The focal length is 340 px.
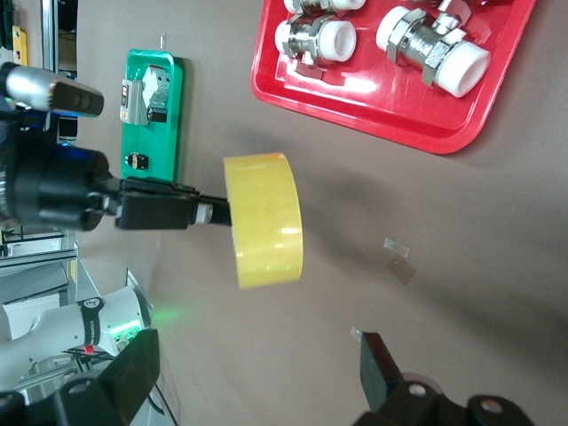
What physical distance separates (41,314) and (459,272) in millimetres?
954

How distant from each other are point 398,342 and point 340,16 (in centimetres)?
38.3

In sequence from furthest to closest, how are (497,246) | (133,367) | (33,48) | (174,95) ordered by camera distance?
(33,48) → (174,95) → (497,246) → (133,367)

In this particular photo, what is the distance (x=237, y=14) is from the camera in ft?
1.836

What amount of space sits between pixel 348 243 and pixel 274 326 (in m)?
0.211

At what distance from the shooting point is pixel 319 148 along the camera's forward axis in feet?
1.505

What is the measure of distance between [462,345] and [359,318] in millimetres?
123

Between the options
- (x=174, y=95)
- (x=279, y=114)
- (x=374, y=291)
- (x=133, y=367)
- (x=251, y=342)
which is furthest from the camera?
(x=174, y=95)

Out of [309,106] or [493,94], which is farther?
[309,106]

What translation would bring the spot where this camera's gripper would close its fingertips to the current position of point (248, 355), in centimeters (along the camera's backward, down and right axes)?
(-45.0, 19.3, -5.6)

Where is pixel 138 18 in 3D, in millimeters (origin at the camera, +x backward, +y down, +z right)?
(-841, -485, -366)

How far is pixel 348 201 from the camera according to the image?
0.431 m

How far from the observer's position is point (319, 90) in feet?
1.469

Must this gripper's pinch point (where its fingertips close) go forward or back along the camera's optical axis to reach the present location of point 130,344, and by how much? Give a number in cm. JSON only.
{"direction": "back", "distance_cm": 3.1}

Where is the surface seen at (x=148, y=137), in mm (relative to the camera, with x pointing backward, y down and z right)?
(-837, -189, -337)

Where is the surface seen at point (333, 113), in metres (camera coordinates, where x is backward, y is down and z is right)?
(-0.408, -0.120, 0.056)

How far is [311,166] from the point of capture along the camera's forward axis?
47.1 cm

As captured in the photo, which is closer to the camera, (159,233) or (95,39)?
(159,233)

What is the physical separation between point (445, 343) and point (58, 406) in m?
0.356

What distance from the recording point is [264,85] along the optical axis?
49.3 centimetres

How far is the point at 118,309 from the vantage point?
0.928 meters

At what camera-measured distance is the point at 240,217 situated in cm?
26.8

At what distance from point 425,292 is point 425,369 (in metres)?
0.087

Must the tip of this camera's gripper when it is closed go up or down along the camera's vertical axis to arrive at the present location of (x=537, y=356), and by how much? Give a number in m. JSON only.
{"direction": "down", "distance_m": 0.065}

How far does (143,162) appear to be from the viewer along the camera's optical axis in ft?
2.734

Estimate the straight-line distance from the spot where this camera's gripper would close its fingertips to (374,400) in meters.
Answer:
0.059
